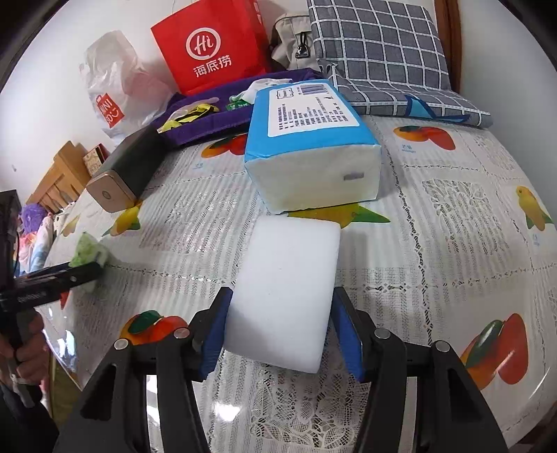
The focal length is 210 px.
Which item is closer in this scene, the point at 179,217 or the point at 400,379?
the point at 400,379

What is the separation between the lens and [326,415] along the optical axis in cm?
8.4

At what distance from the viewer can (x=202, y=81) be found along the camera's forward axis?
0.383 m

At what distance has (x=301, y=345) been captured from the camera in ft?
0.279

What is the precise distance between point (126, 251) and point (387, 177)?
0.897ft

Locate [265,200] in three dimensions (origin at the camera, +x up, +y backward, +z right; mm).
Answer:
(27, -155, -13)

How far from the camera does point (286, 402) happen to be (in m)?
0.093

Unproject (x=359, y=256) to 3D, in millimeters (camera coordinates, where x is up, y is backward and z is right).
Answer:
(-12, -134, 50)

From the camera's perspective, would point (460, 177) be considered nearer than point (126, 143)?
Yes

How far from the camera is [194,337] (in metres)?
0.071

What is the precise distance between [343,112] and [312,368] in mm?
167

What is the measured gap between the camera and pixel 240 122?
250mm

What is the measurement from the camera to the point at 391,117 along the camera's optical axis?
0.227 meters

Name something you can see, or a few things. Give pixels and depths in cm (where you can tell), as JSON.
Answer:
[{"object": "plaid pillow", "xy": [376, 45]}, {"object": "green pack", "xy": [88, 252]}, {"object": "blue tissue pack", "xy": [309, 146], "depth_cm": 12.1}, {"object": "white foam block", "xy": [288, 278], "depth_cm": 10.0}]

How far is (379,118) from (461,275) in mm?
220

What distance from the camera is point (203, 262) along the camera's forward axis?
0.516 ft

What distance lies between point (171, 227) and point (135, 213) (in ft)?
0.290

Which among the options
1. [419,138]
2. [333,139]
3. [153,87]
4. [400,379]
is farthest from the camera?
[153,87]
